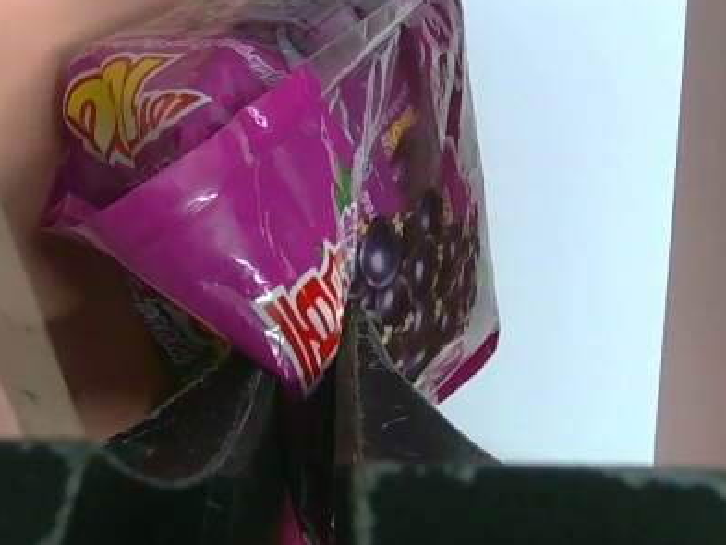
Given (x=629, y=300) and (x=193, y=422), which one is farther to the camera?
(x=629, y=300)

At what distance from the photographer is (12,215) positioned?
0.416 feet

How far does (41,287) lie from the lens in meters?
0.133

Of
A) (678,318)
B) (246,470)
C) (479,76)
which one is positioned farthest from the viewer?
(479,76)

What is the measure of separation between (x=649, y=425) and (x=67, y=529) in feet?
2.339

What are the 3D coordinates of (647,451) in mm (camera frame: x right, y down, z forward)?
(263, 165, 682)

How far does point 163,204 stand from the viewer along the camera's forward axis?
3.90 inches

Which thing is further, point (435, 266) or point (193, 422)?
point (435, 266)

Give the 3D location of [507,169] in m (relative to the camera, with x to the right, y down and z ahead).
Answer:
(0.129, -0.093, 0.646)

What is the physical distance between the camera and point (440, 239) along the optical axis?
17.4 cm

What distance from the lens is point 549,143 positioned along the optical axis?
25.04 inches

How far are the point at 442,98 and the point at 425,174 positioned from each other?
21 mm

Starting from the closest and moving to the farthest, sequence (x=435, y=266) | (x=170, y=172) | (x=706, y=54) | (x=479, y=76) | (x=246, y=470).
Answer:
(x=246, y=470) < (x=170, y=172) < (x=435, y=266) < (x=706, y=54) < (x=479, y=76)

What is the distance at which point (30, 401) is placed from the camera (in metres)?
0.144

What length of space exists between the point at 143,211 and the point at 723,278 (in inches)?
7.65

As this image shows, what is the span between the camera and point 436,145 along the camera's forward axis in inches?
6.81

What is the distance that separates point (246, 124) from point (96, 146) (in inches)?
1.28

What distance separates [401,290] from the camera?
0.524 feet

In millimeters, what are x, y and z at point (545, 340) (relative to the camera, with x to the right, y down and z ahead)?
(168, 62, 672)

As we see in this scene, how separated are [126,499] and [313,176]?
82 millimetres

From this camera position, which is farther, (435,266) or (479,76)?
(479,76)

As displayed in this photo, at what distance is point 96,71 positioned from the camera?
0.403 ft
